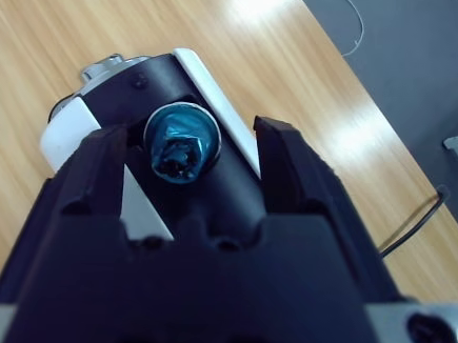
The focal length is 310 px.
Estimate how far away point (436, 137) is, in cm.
154.9
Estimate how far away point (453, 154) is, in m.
1.554
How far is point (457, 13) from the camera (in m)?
1.844
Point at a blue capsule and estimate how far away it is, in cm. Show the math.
Position in the image: (179, 144)
Edge pixels: (170, 104), (196, 179)
Apparent size = sqrt((196 - 170)^2 + (179 - 104)^2) = 79 px
True size: about 3.4 cm
Depth = focal length * true size / apparent size = 310 * 3.4 / 79 = 13.3 cm
